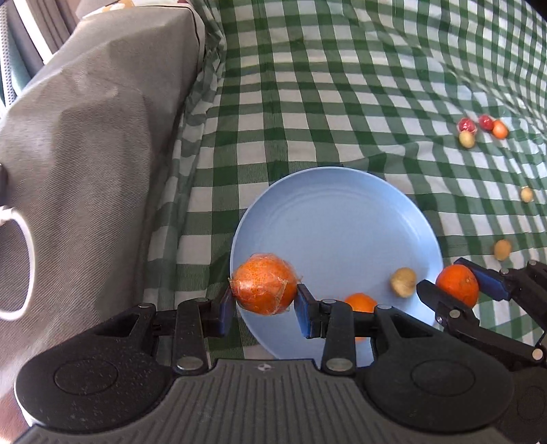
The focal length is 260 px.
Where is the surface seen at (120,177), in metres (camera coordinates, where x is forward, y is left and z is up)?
(0.167, 0.110, 0.038)

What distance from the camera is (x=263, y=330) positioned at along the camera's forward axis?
18.1 cm

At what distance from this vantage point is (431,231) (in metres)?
0.21

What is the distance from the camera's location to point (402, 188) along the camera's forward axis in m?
0.27

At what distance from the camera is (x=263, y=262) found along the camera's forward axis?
136mm

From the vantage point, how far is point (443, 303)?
0.12 metres

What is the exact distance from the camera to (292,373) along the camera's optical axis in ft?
0.19

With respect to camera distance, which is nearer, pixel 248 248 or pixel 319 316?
pixel 319 316

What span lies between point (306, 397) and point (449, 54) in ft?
2.12

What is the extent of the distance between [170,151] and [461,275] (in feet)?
0.98

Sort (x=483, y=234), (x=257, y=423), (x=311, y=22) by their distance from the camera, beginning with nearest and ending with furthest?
1. (x=257, y=423)
2. (x=483, y=234)
3. (x=311, y=22)

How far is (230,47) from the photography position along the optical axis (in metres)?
0.38

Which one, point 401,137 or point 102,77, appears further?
point 401,137

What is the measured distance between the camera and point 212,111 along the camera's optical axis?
1.061ft

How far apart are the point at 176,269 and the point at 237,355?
93 mm

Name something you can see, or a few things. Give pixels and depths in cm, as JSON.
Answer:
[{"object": "blue plate", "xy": [335, 219], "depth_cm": 24.1}, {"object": "green-and-white checked cloth", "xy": [342, 102], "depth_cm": 33.1}, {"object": "grey wrinkled cover", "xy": [103, 137], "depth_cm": 15.8}]

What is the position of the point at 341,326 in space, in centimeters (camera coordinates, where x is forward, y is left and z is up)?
(8.0, -2.6, -3.4)
